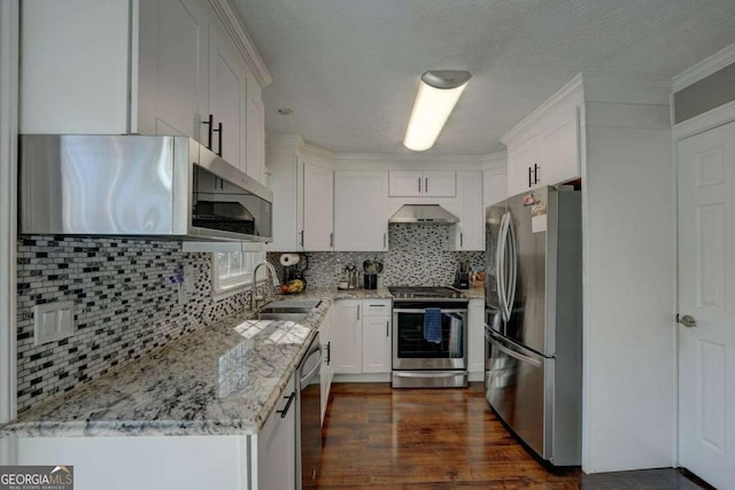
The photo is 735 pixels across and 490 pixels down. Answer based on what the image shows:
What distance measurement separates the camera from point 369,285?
12.3 feet

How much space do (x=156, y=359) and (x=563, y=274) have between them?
2.21 meters

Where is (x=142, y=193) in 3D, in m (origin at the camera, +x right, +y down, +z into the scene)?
(-0.59, -0.14, 0.86)

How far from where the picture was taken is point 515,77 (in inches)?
78.1

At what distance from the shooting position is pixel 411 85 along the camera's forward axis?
208 cm

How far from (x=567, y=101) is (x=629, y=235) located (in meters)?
0.95

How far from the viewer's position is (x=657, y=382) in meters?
2.04

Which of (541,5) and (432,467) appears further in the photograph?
(432,467)

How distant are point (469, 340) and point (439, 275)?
886 millimetres

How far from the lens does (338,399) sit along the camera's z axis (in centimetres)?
299

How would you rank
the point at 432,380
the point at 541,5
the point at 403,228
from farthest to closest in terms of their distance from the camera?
the point at 403,228 → the point at 432,380 → the point at 541,5

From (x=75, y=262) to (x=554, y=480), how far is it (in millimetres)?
2628

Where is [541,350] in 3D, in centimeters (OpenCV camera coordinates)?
(110, 67, 207)

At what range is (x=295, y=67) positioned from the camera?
1896 millimetres

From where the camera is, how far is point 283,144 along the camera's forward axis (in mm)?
3141

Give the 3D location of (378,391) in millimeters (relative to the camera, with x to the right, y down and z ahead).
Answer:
(106, 1424, 3166)

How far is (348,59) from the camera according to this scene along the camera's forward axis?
1800 millimetres

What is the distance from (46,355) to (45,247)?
313 mm

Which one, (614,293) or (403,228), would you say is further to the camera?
(403,228)

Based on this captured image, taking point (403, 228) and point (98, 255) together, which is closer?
point (98, 255)

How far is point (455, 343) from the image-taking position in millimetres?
3264

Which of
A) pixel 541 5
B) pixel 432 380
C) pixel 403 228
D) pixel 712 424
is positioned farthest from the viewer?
pixel 403 228

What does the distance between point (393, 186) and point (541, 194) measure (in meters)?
1.81
